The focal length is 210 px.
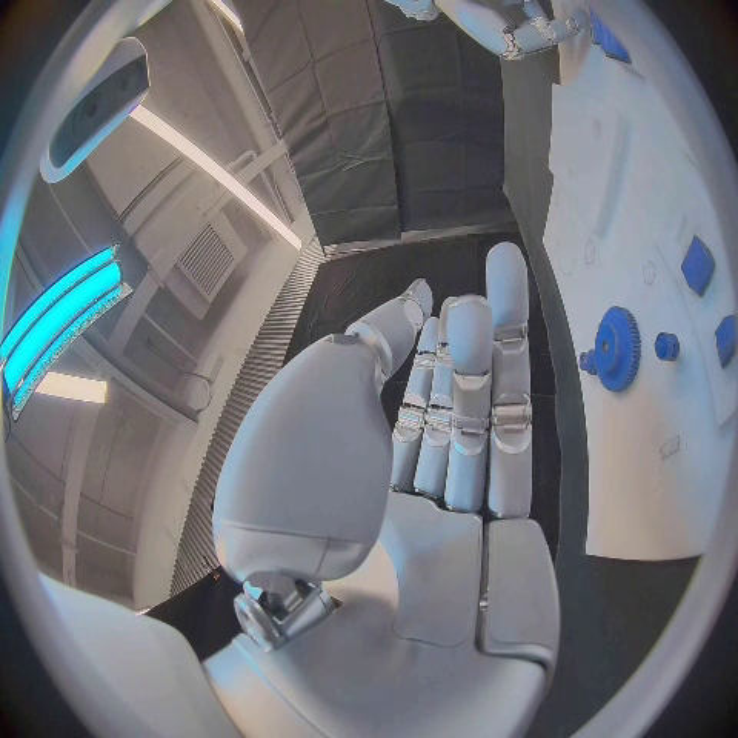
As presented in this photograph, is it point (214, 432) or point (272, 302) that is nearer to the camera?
point (214, 432)

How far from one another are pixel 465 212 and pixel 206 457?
77.45 inches

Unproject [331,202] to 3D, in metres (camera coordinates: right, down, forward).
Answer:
(-0.234, -0.770, 1.036)

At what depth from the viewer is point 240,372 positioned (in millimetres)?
1289

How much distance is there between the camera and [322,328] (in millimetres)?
1110

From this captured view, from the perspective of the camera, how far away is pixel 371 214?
1.056 meters

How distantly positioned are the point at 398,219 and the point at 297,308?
2.564ft

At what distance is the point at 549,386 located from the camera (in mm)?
605

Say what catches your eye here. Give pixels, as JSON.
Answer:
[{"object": "blue gear", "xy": [615, 348]}]

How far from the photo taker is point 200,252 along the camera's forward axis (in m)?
1.342

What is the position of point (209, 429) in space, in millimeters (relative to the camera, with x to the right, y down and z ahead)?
(-1122, 326, 1169)

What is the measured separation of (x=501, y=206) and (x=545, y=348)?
61.0 centimetres

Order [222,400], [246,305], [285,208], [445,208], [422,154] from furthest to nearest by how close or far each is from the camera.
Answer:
[285,208] > [246,305] > [222,400] > [445,208] > [422,154]

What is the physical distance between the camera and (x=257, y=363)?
1.256 meters

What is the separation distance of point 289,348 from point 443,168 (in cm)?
110.3

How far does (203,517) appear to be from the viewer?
2.975ft

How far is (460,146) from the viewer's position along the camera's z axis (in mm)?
664

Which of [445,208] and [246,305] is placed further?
[246,305]
